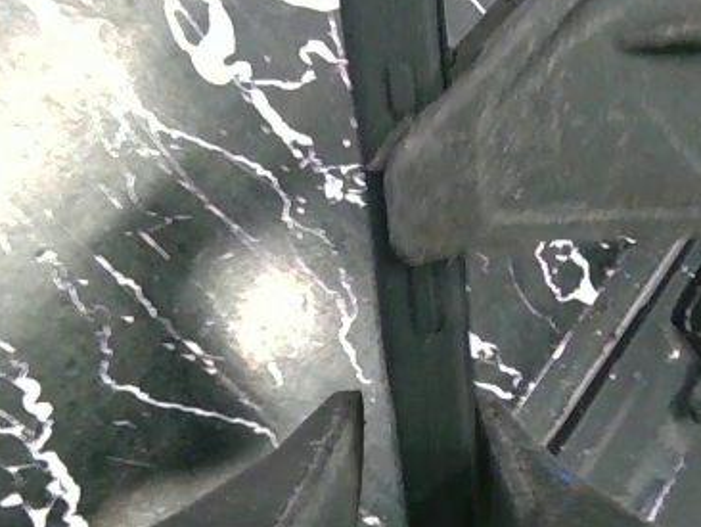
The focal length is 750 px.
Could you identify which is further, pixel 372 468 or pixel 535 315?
pixel 535 315

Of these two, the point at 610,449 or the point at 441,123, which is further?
the point at 610,449

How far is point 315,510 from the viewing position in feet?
0.284

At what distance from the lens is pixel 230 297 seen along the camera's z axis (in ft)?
0.836

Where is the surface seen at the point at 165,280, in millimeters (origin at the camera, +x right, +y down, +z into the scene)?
(-58, 6, 246)

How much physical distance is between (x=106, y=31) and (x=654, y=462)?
292mm

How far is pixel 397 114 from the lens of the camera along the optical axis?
96mm

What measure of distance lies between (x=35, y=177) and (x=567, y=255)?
0.210 m

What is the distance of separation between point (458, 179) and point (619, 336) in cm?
27.4

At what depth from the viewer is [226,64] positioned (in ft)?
0.858

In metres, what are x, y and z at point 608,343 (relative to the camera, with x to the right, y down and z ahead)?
(0.119, 0.037, 0.335)

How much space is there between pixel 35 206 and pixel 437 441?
6.51 inches

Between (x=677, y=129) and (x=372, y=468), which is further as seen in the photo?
(x=372, y=468)

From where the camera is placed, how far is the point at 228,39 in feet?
0.862

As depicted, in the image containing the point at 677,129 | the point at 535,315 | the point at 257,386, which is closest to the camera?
the point at 677,129

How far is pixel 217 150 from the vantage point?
0.257 m

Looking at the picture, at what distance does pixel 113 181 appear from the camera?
242 millimetres

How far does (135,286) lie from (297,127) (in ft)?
0.260

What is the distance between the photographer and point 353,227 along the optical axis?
0.278 metres

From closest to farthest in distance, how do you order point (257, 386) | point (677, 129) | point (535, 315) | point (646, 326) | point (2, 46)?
point (677, 129)
point (2, 46)
point (257, 386)
point (535, 315)
point (646, 326)

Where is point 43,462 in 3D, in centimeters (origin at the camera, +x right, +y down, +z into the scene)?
(-9.0, 5.9, 22.5)

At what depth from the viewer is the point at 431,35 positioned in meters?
0.093

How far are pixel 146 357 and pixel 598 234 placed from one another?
7.07 inches
